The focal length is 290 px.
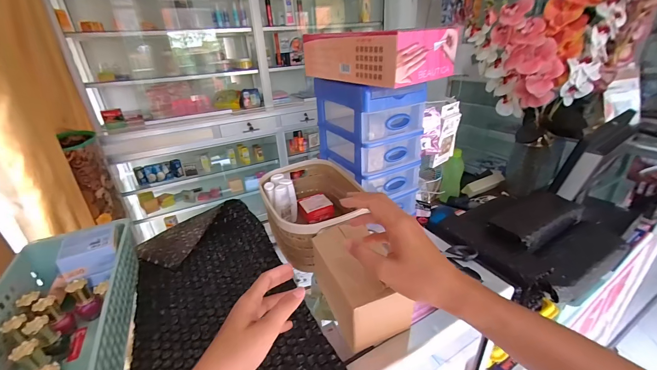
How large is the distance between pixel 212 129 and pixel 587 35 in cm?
157.2

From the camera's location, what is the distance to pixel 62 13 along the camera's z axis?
4.183 ft

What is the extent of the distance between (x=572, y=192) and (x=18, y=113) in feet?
4.91

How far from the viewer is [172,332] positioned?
0.38 meters

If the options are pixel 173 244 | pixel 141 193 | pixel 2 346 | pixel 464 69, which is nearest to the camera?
pixel 2 346

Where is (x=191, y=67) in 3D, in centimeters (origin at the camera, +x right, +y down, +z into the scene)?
(-76.1, -65.2, 158.4)

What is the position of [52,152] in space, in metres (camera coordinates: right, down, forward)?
(-0.868, -0.102, 0.899)

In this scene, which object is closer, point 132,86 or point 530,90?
point 530,90

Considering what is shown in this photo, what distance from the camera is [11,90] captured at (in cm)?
77.4

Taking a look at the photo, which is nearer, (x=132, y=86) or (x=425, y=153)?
(x=425, y=153)

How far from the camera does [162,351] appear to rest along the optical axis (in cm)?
35.5

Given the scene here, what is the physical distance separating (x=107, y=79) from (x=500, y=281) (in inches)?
71.16

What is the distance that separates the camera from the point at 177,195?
5.637 ft

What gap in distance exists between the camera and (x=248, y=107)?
1.82 metres

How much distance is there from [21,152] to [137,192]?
880 mm

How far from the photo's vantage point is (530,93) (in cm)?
88.1

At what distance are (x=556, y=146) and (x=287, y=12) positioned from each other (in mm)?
1535

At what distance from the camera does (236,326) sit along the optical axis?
0.871 feet

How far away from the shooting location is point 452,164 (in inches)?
41.07

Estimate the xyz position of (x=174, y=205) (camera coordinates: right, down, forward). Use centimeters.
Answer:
(-93.5, 12.7, 173.6)

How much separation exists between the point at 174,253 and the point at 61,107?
123.6 cm

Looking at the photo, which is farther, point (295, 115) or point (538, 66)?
point (295, 115)

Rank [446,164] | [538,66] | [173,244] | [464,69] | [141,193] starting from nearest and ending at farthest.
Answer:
[173,244] < [538,66] < [446,164] < [141,193] < [464,69]
